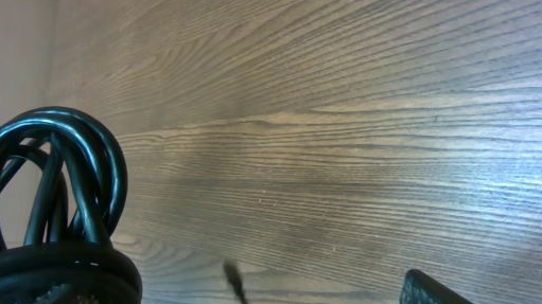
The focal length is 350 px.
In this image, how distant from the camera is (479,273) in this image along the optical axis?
9.44 inches

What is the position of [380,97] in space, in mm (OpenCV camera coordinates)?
(95, -47, 301)

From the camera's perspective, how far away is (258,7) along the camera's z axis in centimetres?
40.9

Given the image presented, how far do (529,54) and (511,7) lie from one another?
38 mm

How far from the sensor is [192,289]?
1.393ft

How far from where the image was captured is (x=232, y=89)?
1.377 feet

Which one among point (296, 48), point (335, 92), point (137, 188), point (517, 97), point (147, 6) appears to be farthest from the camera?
point (147, 6)

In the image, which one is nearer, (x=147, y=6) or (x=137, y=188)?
(x=137, y=188)

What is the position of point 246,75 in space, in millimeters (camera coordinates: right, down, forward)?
(-29, -90, 408)

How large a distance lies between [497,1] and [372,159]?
14.8 cm

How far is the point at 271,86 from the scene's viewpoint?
1.253 ft

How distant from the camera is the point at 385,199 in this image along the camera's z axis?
0.944ft

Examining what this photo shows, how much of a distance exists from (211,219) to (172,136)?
0.470 feet

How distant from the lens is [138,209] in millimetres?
521

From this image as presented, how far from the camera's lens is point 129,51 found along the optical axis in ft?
1.95

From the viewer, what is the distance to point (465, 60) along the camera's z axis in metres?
0.26

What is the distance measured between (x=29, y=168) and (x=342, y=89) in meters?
0.80

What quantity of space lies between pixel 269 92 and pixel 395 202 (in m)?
0.18

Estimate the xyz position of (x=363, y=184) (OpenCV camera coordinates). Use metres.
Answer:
(0.081, 0.029, 0.302)

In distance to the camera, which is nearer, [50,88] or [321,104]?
[321,104]

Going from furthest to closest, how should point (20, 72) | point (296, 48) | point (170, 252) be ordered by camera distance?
point (20, 72), point (170, 252), point (296, 48)

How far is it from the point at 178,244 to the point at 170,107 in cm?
19.4

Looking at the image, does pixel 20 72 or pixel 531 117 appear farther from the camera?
pixel 20 72
